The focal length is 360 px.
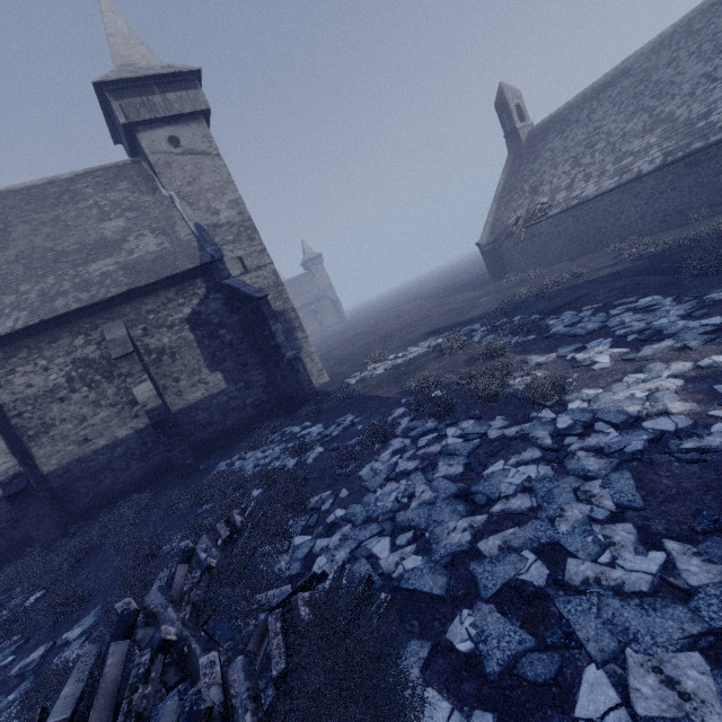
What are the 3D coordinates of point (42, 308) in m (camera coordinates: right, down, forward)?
(-10.78, -1.77, 12.21)

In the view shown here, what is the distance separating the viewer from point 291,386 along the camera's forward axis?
1477 cm

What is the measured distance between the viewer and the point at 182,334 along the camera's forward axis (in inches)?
552

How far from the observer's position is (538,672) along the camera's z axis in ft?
8.94

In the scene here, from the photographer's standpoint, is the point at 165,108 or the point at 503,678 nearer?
the point at 503,678

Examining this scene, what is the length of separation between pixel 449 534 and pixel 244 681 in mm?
2564

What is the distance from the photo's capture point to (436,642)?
3.26m

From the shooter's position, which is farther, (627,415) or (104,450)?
(104,450)

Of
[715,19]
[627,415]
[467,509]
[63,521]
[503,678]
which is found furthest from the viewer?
[715,19]

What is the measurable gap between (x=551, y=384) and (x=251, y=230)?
15.5 meters

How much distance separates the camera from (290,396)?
15.0m

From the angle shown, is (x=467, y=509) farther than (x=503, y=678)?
Yes

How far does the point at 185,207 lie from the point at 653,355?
55.4ft

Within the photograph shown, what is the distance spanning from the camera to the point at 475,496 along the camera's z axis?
4.95 m

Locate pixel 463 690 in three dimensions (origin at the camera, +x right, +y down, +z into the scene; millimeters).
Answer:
(814, 2630, 2877)

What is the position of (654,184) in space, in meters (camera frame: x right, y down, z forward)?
(13.88, -8.34, 17.05)

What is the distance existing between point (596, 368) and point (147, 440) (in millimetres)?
14374

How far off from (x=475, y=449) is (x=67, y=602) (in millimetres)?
8291

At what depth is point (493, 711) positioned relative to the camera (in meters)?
2.67

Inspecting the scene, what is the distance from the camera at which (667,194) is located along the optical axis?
55.2 ft

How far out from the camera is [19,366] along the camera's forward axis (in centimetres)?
1205

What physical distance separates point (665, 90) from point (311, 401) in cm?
2262

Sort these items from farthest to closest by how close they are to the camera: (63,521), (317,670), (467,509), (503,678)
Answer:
(63,521), (467,509), (317,670), (503,678)
